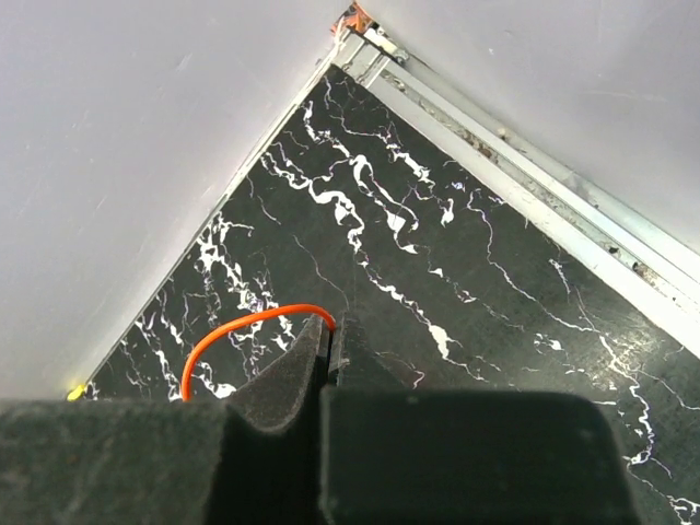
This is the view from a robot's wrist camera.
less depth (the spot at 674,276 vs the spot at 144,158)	The spot at 674,276
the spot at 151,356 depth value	22 in
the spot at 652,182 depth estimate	10 in
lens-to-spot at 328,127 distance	19 in
